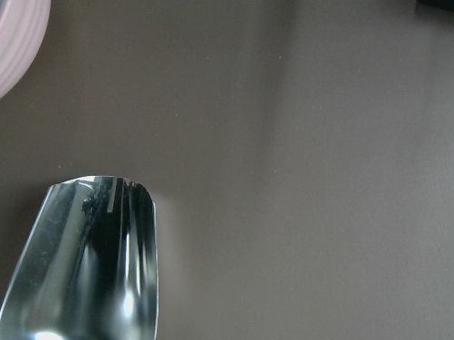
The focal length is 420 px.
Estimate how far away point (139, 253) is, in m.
0.278
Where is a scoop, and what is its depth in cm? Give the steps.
Location: (77, 303)
Edges: (12, 275), (156, 330)
Apparent span = √((156 - 12)² + (330 - 275)²) = 154 px
Real span ≈ 9.6 cm
Depth = focal length × real span / apparent span = 420 × 9.6 / 154 = 26.2 cm
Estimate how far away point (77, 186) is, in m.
0.277
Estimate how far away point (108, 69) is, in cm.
29.1
